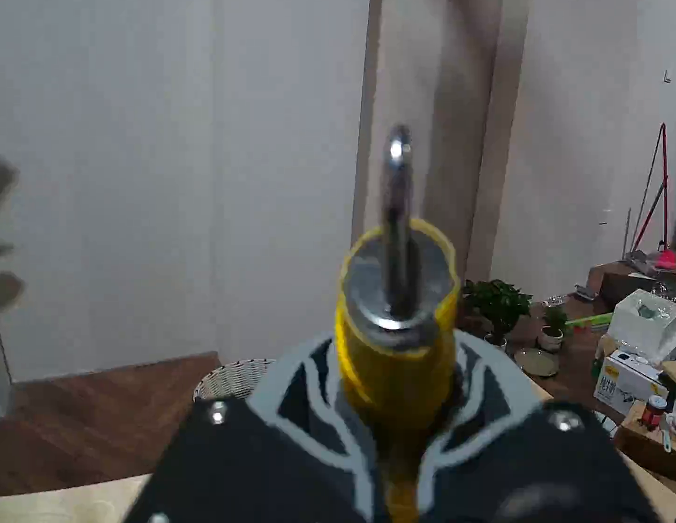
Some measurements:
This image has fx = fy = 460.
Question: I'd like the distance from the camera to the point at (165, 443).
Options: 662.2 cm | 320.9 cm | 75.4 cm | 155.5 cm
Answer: 155.5 cm

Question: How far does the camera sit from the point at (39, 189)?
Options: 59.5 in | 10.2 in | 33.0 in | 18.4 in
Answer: 59.5 in

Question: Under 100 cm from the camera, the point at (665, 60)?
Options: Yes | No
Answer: No

